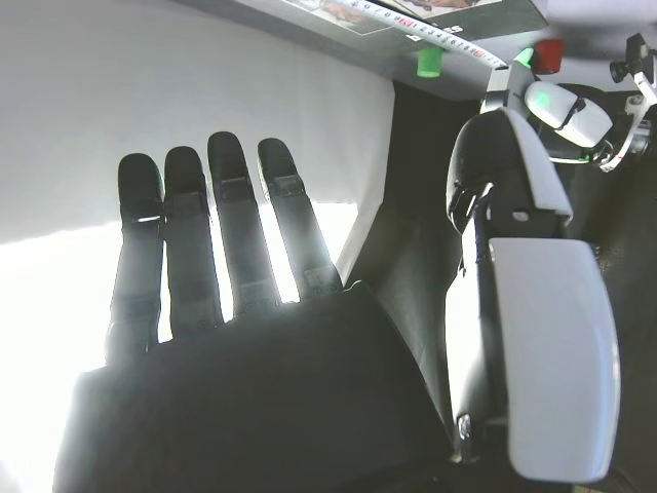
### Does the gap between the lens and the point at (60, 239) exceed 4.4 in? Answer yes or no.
Yes.

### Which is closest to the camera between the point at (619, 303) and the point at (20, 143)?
The point at (20, 143).

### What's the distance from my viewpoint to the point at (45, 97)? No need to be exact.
Approx. 10 in.

